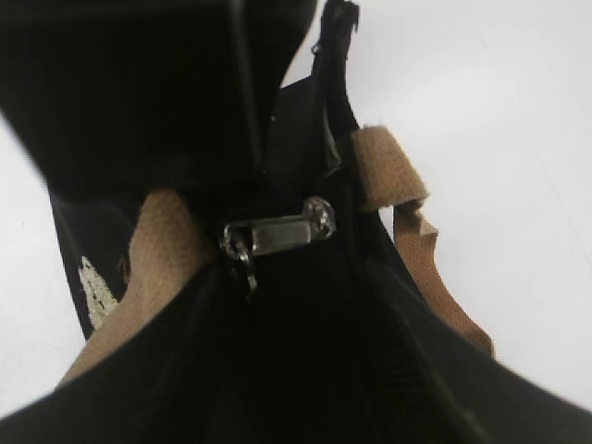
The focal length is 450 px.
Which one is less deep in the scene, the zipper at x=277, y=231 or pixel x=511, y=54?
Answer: zipper at x=277, y=231
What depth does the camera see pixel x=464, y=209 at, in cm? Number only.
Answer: 34.0
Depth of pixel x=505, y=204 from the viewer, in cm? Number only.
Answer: 34.9
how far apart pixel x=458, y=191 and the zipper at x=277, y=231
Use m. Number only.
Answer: 0.267
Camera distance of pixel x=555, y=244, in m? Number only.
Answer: 0.355
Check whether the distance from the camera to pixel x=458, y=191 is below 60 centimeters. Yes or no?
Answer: yes
